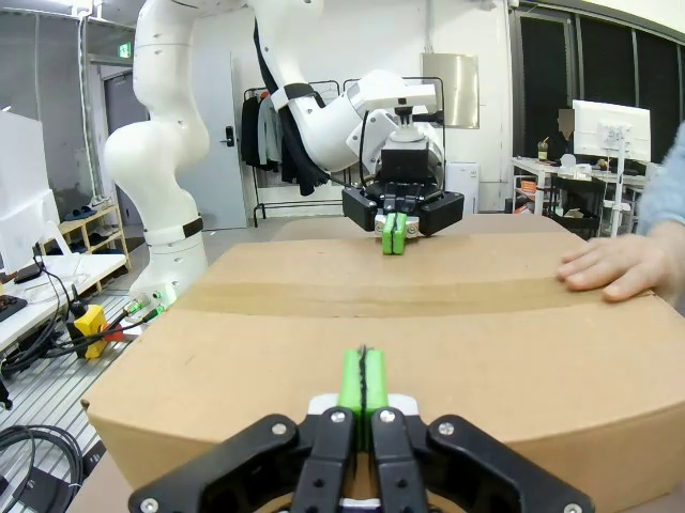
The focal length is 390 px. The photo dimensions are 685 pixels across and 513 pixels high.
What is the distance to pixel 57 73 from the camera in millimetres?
2278

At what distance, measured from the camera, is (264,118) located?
11.912 feet

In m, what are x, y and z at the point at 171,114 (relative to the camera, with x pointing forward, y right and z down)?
(0.600, -0.308, -0.273)

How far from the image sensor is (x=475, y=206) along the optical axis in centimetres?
385.2

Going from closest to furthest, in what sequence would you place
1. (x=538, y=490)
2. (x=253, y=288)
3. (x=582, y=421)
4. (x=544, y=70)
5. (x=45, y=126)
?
(x=538, y=490) → (x=582, y=421) → (x=253, y=288) → (x=45, y=126) → (x=544, y=70)

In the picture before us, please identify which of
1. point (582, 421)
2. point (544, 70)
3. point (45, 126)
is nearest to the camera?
point (582, 421)

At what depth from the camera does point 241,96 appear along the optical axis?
145.92 inches

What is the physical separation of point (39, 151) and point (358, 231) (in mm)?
1079

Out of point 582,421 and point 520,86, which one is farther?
point 520,86

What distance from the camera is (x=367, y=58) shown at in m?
3.527

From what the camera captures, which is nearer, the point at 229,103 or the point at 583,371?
the point at 583,371

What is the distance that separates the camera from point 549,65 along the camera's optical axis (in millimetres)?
3379

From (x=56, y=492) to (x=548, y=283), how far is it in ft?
1.840

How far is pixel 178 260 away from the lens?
66.4 centimetres

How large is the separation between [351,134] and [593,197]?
9.151 feet

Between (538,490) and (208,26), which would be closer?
(538,490)

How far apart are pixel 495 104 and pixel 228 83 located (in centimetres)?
281.4

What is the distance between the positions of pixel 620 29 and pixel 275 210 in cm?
481.6

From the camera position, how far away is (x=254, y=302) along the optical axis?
248mm

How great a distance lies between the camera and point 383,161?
39.4 cm

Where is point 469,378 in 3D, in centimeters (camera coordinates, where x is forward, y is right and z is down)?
(16.2, 5.7, 5.1)

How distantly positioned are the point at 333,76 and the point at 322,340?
3.975 metres

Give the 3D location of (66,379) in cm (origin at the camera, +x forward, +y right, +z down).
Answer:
(53.8, -49.8, 20.4)
